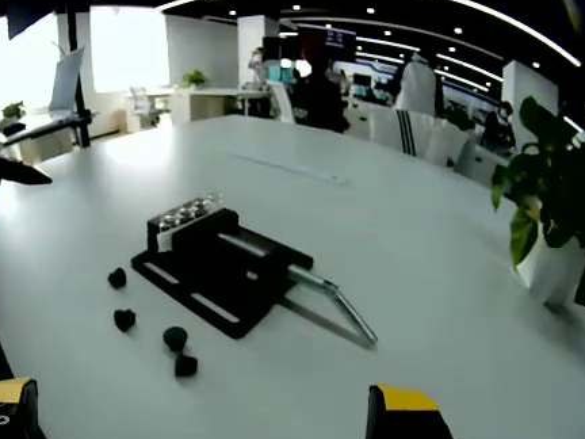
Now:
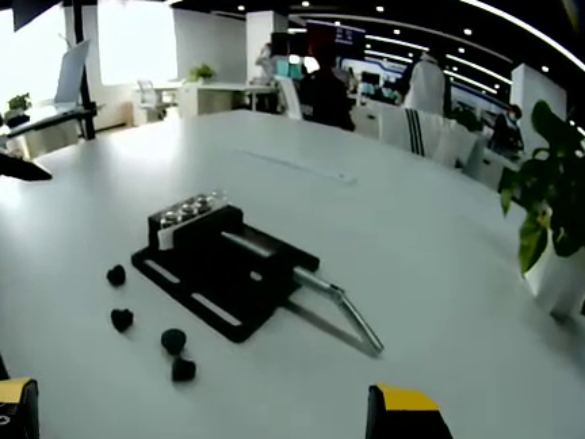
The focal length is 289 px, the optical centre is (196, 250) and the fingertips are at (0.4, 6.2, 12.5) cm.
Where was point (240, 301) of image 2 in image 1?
[237, 299]
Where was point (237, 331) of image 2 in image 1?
[236, 328]
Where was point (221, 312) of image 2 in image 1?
[219, 310]
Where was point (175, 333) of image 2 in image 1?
[177, 330]
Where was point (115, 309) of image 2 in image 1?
[118, 310]
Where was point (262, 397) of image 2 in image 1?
[261, 390]
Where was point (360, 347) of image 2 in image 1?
[355, 340]
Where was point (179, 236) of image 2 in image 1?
[177, 239]
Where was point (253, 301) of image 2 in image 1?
[250, 299]
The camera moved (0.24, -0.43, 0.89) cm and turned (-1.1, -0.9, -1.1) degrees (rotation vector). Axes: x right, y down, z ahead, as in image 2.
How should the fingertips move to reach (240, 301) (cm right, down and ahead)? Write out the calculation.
Match in image 1: (237, 299)
Lens distortion: small
With the camera's turn undone = (237, 299) rotated by (1.1, 0.9, 1.1) degrees = (241, 294)
Parallax in y = 294 - 301 = -7 px, too small to triangulate
Depth by eye ≈ 24.0 cm
Right of the camera = (x - centre x) × depth / focal length = (240 - 196) × 24.0 / 289 = 3.7 cm
Down from the camera = (y - centre y) × depth / focal length = (301 - 250) × 24.0 / 289 = 4.2 cm
Offset = (right, down, depth) - fingertips = (3.7, 4.2, 24.0) - (0.4, 6.2, 12.5) = (3.3, -2.0, 11.5) cm
Between the fingers? no
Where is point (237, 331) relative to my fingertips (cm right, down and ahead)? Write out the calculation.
Match in image 1: (236, 328)
Lens distortion: small
With the camera's turn undone = (236, 328) rotated by (1.1, 0.9, 1.1) degrees = (239, 323)
Parallax in y = 323 - 331 = -8 px, too small to triangulate
Depth by eye ≈ 21.8 cm
Right of the camera ≈ 3.2 cm
Down from the camera ≈ 6.3 cm
Offset = (right, down, depth) - fingertips = (3.2, 6.3, 21.8) - (0.4, 6.2, 12.5) = (2.8, 0.1, 9.3) cm
Between the fingers? no
